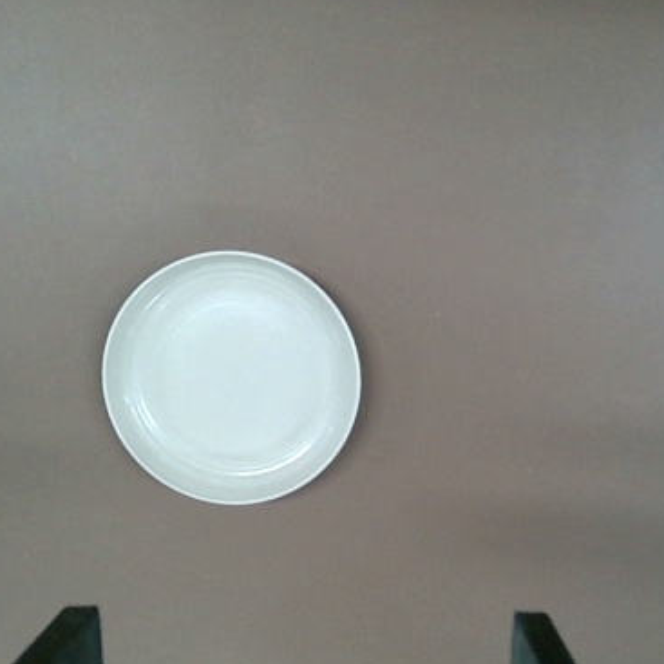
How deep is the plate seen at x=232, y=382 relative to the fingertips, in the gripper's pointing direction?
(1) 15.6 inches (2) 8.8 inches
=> (1) 15.6 inches
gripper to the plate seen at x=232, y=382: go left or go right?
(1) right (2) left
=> (2) left
